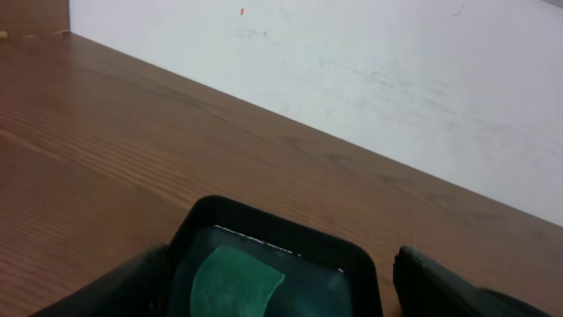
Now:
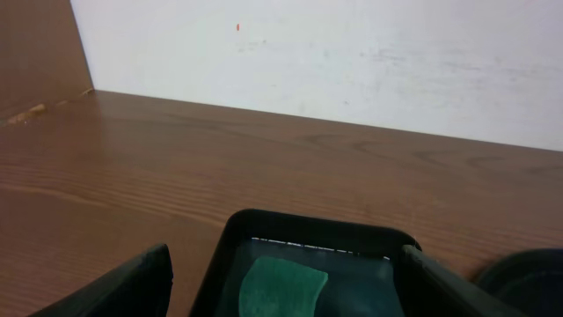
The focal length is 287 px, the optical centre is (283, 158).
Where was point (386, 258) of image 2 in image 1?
[340, 270]
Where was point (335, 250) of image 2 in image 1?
[294, 253]
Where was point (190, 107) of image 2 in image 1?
[173, 79]
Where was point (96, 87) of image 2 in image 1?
[72, 30]
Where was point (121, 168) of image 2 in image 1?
[87, 124]
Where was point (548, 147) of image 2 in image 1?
[493, 197]
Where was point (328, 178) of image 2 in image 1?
[299, 182]
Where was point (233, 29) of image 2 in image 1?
[237, 13]
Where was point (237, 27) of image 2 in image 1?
[241, 12]
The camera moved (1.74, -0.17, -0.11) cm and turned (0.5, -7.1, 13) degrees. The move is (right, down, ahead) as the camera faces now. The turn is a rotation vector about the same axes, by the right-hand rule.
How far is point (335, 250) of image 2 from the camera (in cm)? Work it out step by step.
In image 1: (294, 253)
Lens distortion: small
Without the rotation = (294, 253) rotated by (-0.5, 7.1, -13) degrees = (352, 248)
Disparity in x = 352 - 335 = 17 px
Pixels from centre = 352 - 283 = 69 px
Depth = (focal length * move right - pixels from centre * move ahead) / disparity = (287 * 1.74 - 69 * (-0.11)) / 17 = (499.38 - (-7.59)) / 17 = 506.97 / 17 = 29.8 cm
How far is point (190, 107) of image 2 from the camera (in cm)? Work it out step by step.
In image 1: (173, 79)
Lens distortion: small
Without the rotation = (173, 79) rotated by (-0.5, 7.1, -13) degrees = (198, 107)
Disparity in x = 198 - 190 = 8 px, too small to triangulate
Depth by eye ~ 61.4 cm
